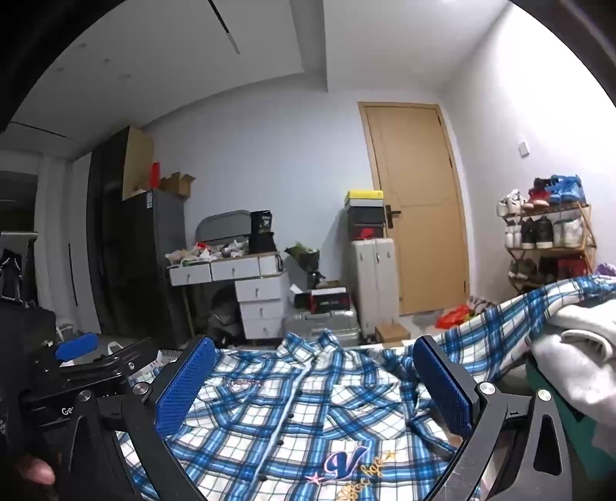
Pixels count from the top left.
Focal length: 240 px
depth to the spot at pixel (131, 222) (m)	1.67
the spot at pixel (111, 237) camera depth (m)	1.71
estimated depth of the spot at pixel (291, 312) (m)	1.53
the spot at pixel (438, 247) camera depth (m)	2.05
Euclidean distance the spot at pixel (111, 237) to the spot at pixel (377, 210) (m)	2.45
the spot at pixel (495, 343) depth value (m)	0.32
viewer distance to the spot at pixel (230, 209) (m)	2.11
